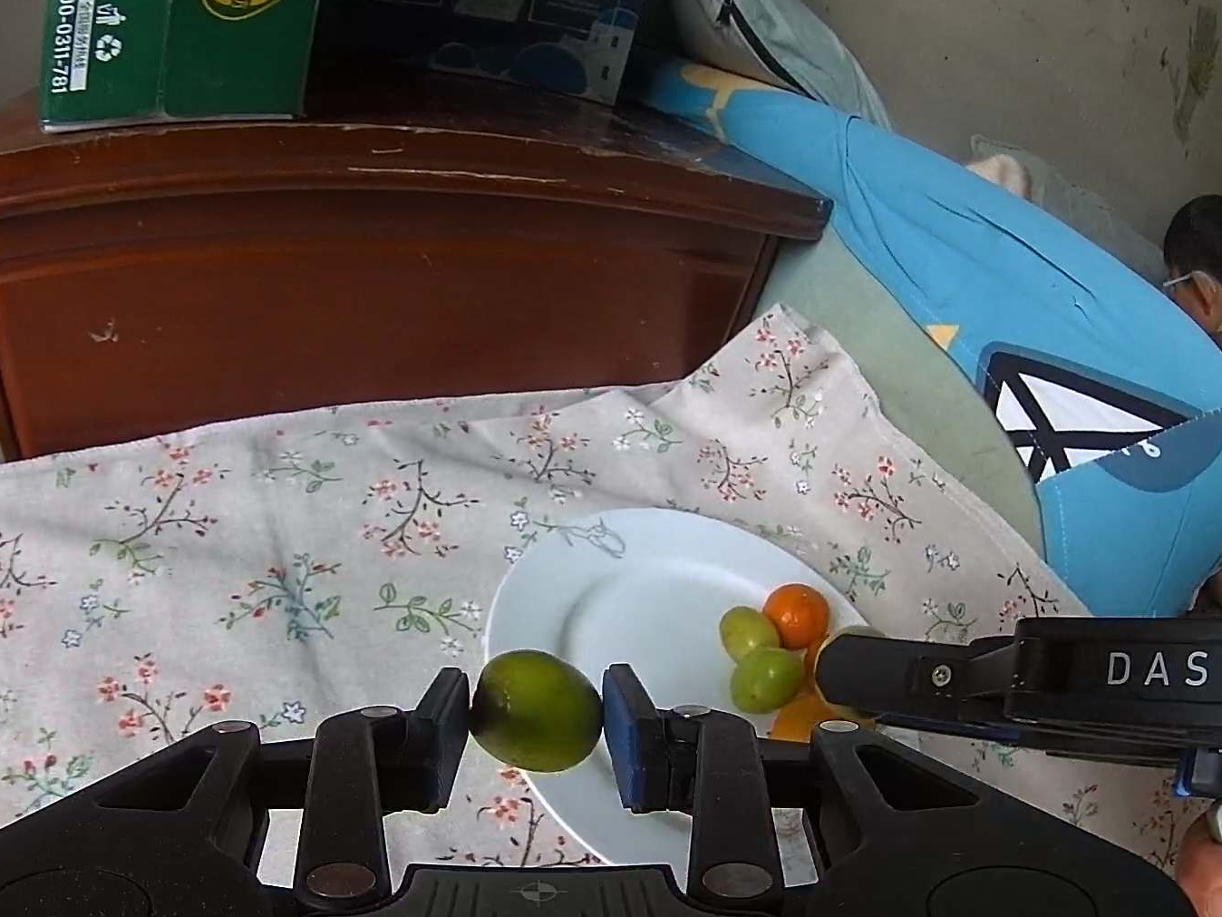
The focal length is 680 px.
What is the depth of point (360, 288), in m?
0.307
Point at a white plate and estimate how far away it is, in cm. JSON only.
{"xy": [631, 592], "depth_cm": 31.0}
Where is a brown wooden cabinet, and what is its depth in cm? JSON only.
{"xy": [359, 275], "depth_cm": 30.0}
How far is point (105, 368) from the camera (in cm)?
27.3
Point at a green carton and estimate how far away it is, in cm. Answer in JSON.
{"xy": [178, 12], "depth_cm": 17.3}
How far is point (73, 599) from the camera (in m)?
0.237
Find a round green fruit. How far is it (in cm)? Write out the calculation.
Pixel: (536, 710)
Edges: (519, 768), (556, 656)
Span in pixels = sqrt((556 - 519)**2 + (768 - 656)**2) = 118 px
Real span ~ 2.7 cm
Depth = focal length * real span / span in pixels = 680 * 2.7 / 118 = 15.6 cm
